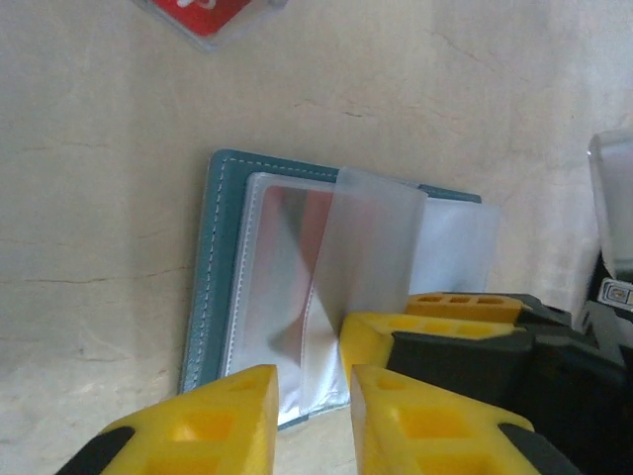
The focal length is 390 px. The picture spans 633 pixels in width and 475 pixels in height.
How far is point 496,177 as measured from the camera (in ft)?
0.754

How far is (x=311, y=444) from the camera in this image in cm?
17.2

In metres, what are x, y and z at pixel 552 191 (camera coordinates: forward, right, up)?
(0.291, 0.183, 0.036)

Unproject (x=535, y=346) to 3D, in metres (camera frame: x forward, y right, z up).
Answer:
(0.102, 0.060, -0.029)

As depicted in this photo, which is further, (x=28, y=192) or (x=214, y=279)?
(x=214, y=279)

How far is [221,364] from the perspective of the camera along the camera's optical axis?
4.83 inches

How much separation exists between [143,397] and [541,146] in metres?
0.277

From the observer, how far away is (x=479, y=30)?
18.7cm

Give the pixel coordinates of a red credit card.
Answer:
(208,12)

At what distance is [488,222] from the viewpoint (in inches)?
8.62

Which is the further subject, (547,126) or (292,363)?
(547,126)

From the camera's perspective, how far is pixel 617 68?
1.079ft

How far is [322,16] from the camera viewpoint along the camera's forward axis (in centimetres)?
12.8

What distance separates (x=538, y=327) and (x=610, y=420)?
0.097 feet

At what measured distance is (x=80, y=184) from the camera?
9.4 cm

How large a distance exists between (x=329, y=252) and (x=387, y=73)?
75 millimetres

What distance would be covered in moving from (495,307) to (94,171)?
136 mm
